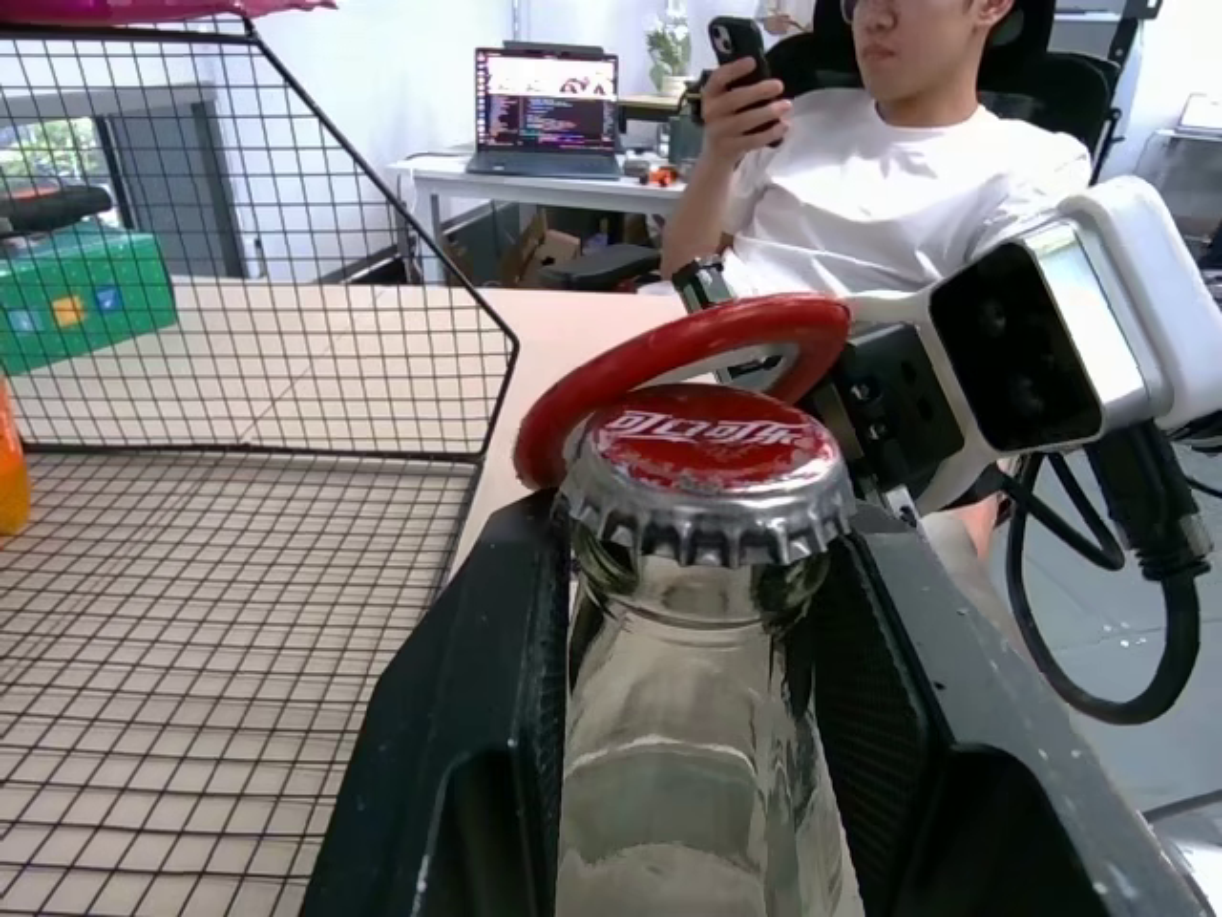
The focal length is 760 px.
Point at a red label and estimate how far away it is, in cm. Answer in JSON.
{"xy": [680, 438], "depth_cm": 8.0}
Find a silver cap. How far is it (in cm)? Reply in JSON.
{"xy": [711, 476], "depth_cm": 7.3}
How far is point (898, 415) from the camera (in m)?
0.176
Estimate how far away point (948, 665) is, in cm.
6.2
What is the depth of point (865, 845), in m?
0.071
